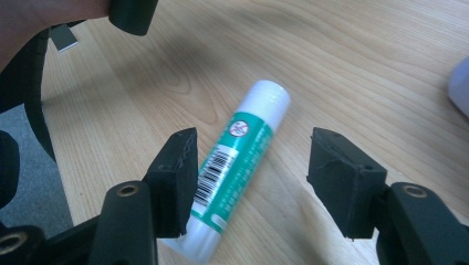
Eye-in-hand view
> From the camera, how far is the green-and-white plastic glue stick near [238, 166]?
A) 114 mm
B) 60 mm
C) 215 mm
A
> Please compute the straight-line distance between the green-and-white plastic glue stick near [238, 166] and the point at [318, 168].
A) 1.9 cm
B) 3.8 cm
B
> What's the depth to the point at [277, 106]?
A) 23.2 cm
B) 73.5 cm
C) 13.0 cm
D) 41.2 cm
C
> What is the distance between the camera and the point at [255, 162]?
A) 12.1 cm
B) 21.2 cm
A
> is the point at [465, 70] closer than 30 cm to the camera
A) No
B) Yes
B
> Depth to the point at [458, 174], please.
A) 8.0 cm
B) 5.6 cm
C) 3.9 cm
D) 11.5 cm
D
